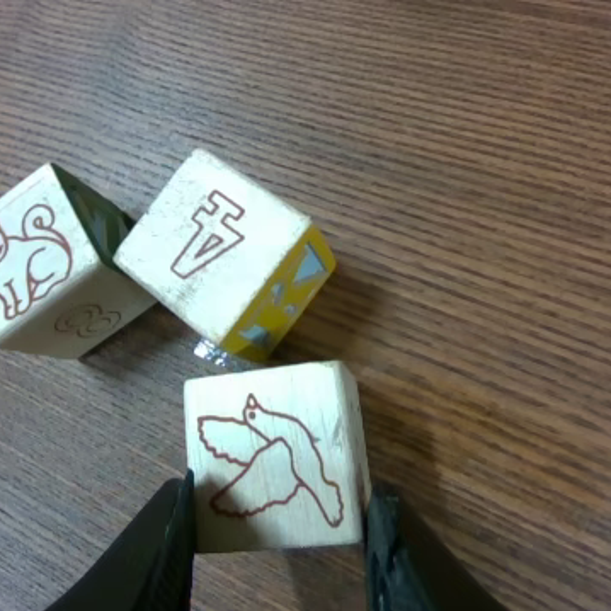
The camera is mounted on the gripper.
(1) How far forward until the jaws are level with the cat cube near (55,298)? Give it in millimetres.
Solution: 31
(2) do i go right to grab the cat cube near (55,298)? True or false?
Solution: False
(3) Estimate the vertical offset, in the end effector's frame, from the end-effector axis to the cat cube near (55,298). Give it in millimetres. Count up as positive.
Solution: 26
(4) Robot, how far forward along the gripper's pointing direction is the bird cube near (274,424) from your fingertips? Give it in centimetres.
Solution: 0.6
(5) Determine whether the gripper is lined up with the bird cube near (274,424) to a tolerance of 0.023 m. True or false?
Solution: True
